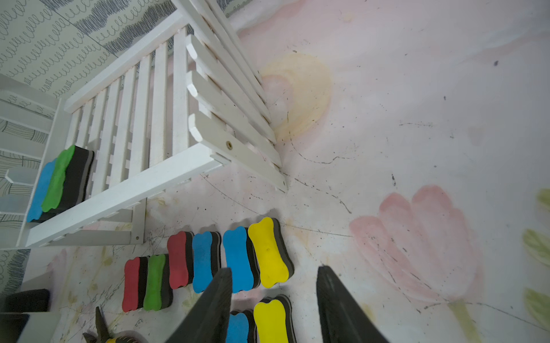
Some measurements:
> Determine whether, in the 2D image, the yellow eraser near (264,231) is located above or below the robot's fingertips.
Above
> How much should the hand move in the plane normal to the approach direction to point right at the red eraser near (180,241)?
141 millimetres left, 136 millimetres down
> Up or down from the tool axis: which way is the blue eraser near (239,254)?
Down
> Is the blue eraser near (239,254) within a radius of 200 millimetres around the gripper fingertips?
Yes
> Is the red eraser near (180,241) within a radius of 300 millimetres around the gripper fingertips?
Yes
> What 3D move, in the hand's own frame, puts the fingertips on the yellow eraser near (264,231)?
11 millimetres left, 85 millimetres down, 119 millimetres forward
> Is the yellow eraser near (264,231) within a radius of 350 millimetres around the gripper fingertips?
Yes
